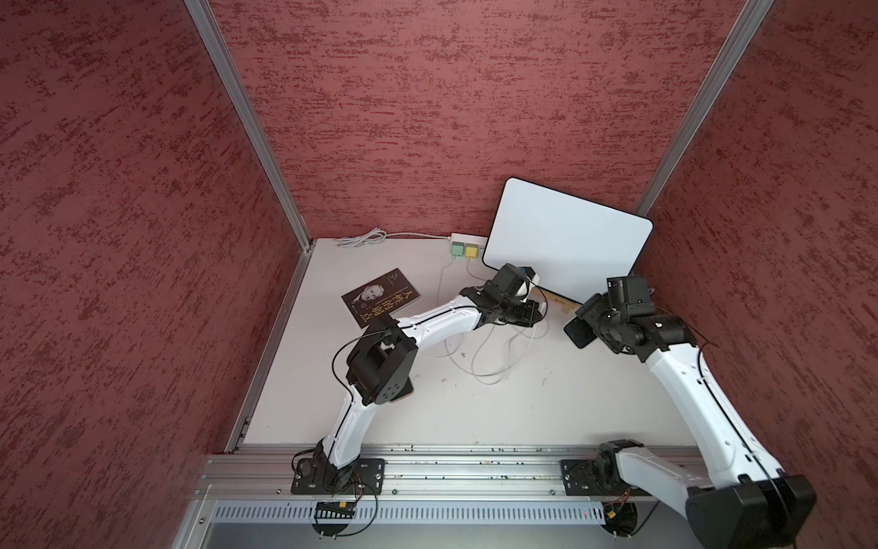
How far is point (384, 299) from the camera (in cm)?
105.2
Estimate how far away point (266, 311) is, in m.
1.012
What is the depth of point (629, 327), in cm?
54.5
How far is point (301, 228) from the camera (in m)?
1.197
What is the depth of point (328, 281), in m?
1.110
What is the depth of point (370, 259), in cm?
119.2
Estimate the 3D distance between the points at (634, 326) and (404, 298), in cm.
68.0
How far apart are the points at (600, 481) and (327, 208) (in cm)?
110.6
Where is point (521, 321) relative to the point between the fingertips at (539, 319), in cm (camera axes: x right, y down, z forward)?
-6.7, -0.6, -8.0
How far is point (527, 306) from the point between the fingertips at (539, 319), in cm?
10.5
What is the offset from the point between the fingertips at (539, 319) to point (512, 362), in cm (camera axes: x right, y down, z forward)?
-6.2, 12.9, 5.6
